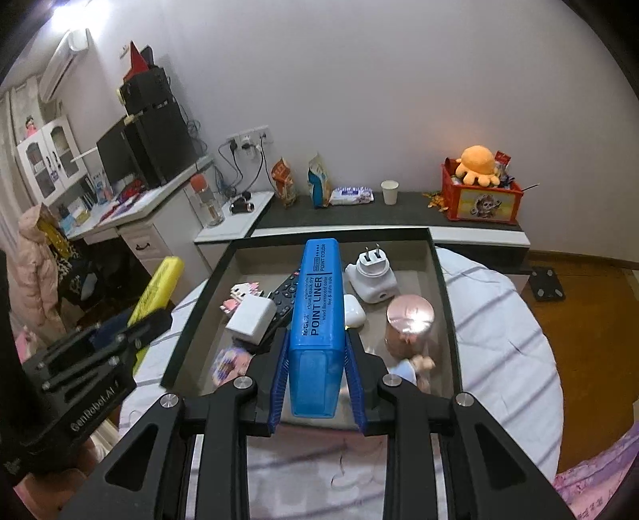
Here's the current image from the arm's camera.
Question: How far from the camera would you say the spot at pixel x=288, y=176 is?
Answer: Maybe 110.8 centimetres.

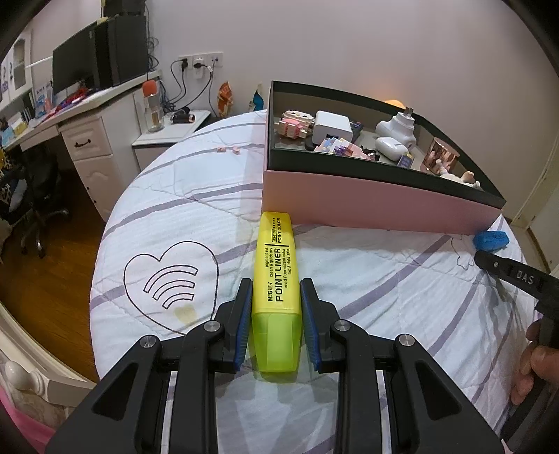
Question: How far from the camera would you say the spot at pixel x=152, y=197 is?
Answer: Maybe 16.4 centimetres.

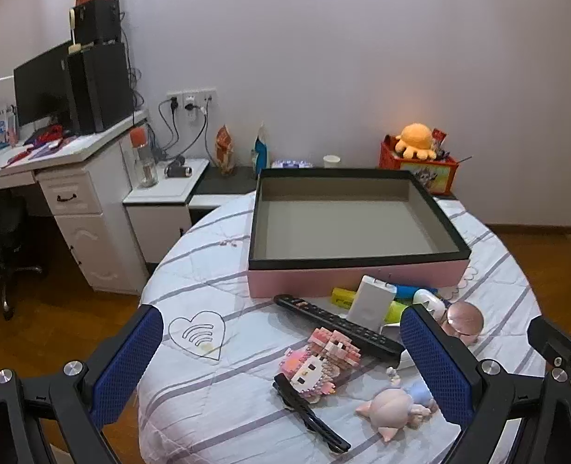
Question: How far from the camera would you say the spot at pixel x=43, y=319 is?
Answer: Maybe 103.7 centimetres.

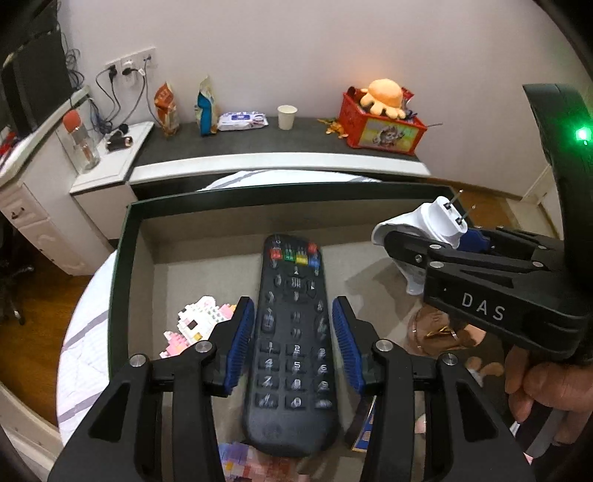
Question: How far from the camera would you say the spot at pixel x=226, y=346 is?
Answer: Maybe 7.7 centimetres.

